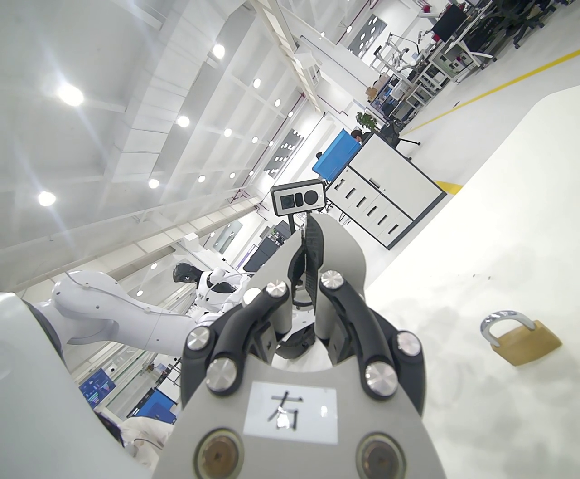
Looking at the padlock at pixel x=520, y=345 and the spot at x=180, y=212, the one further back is the spot at x=180, y=212.
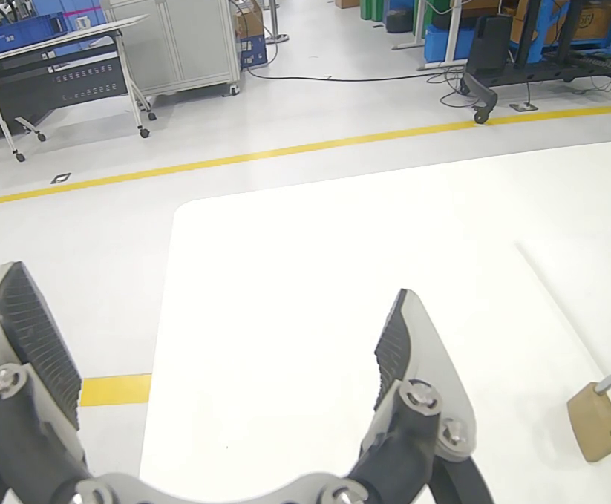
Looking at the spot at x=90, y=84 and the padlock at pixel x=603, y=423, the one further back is the spot at x=90, y=84.
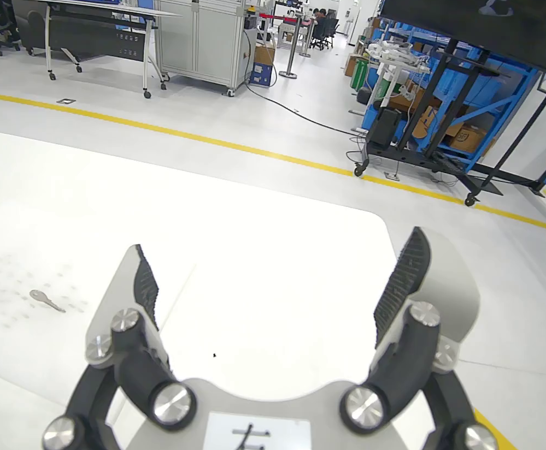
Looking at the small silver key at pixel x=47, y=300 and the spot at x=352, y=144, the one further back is the spot at x=352, y=144.
